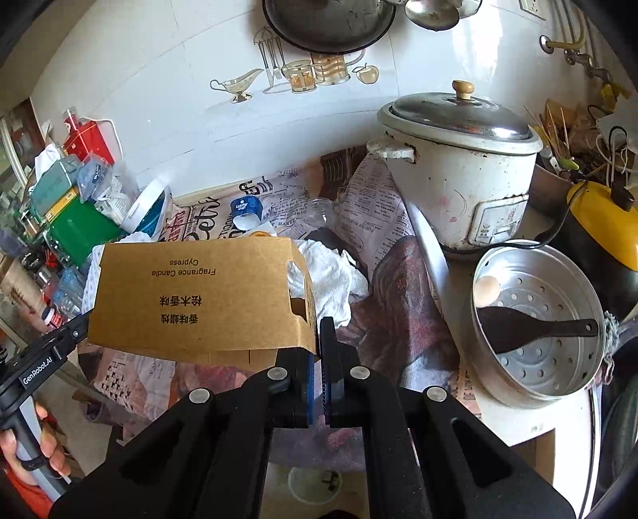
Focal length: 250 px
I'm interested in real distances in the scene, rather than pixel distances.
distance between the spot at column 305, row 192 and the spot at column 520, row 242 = 0.470 m.
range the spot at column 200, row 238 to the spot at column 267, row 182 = 0.218 m.
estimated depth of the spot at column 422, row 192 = 0.286 m.
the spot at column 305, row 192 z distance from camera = 0.576 m.
